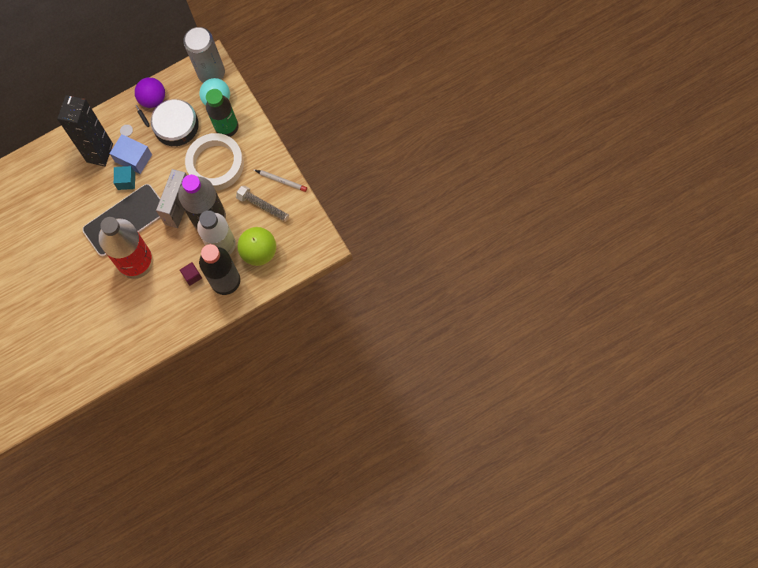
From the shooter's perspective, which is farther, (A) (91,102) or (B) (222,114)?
(A) (91,102)

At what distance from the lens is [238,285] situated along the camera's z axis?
8.121 ft

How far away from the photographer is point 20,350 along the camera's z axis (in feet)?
8.102

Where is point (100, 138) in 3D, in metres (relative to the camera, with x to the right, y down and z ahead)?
(-0.506, -0.265, 2.519)

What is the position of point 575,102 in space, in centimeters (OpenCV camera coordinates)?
(46.8, -43.2, 330.3)

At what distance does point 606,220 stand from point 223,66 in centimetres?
104.9

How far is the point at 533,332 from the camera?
312.8cm

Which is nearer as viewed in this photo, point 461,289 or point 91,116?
point 91,116

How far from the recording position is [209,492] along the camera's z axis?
120.68 inches

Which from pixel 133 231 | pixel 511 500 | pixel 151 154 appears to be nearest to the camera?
pixel 133 231

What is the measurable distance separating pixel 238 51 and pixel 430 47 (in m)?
0.475

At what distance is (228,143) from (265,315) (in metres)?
0.725

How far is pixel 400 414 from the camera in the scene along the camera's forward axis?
309.0 centimetres

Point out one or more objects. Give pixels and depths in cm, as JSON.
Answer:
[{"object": "bottle", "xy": [219, 270], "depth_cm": 237.1}]

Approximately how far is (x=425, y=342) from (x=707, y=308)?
2.099 ft

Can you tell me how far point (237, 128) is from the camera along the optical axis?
2574 mm

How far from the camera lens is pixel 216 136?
2551 millimetres

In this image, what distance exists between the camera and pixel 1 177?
2584 mm
